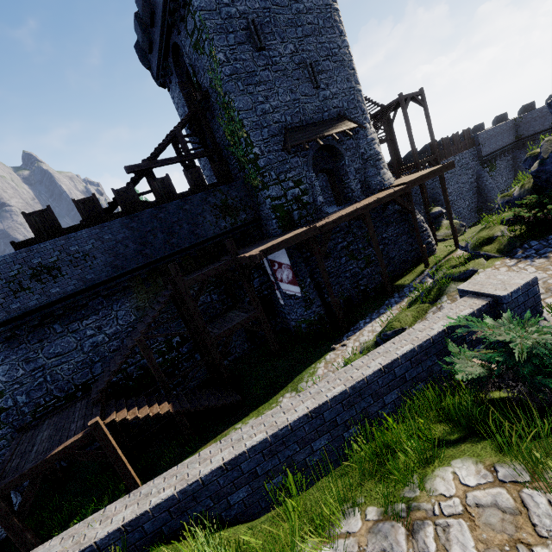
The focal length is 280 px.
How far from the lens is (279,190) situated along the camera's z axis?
16453mm

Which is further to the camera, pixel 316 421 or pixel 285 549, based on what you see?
pixel 316 421

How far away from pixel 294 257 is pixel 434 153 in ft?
67.3

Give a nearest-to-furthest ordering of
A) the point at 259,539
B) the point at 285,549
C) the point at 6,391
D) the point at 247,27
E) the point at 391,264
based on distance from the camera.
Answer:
the point at 285,549
the point at 259,539
the point at 6,391
the point at 247,27
the point at 391,264

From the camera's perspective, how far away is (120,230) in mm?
14117

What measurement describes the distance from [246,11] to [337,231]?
13.2m

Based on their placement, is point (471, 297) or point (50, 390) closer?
point (471, 297)

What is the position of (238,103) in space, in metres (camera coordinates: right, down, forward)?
(-2.06, -9.50, 15.16)

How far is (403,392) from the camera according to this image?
5027 mm

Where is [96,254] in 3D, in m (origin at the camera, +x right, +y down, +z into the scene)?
(-8.85, -1.08, 13.59)

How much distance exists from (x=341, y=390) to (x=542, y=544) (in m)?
2.67

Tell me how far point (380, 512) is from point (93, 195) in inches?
666

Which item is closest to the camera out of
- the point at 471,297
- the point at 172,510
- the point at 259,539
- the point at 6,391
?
the point at 259,539

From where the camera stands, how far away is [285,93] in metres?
16.4

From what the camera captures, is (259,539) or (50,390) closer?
(259,539)

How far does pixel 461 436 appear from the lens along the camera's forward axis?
136 inches

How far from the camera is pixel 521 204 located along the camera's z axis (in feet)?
44.1

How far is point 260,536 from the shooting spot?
11.0 ft

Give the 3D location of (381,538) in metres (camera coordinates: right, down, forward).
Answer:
(1.00, 2.48, 2.61)

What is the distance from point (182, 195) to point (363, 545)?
17.1 metres

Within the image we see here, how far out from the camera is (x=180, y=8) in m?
15.3

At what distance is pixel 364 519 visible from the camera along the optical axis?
2.88 metres

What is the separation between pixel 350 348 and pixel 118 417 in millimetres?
10122
